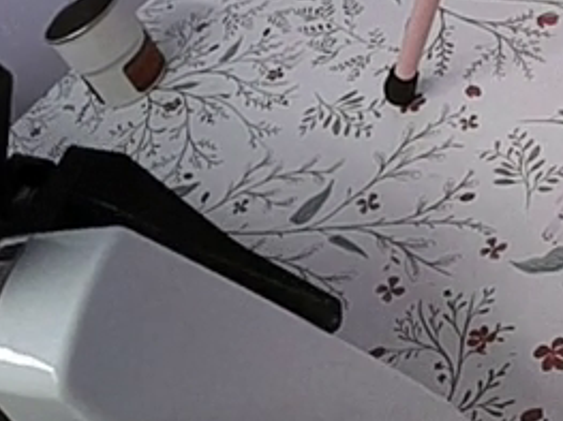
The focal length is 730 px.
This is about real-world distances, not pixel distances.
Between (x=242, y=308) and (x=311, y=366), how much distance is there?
0.022m

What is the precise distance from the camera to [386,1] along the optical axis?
1.740 feet

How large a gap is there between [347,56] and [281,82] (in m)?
0.052

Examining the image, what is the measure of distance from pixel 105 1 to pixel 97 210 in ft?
1.425

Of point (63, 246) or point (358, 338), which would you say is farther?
point (358, 338)

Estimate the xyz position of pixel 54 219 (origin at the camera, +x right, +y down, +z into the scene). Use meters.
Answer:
(-0.060, 0.003, 0.186)

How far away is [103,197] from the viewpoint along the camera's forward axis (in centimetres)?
19.3

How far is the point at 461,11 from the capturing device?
0.481m

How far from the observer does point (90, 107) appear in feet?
2.076

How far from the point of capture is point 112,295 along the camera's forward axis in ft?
0.473

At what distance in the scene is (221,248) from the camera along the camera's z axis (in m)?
0.193

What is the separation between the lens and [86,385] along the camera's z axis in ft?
0.446

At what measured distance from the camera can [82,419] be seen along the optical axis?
0.135m

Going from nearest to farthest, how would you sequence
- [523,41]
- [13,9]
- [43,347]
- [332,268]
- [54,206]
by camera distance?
[43,347]
[54,206]
[332,268]
[523,41]
[13,9]

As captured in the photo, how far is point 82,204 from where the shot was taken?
191 millimetres

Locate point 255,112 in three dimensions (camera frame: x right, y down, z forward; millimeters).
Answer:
(-18, -69, 511)

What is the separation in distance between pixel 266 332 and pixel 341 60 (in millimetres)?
375

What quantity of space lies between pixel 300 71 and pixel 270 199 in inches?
4.82

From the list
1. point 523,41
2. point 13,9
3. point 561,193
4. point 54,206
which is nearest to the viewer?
point 54,206

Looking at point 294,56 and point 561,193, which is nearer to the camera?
point 561,193

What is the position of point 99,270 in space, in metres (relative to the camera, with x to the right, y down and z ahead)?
(-0.037, 0.012, 0.144)

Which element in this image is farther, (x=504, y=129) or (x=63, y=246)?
(x=504, y=129)
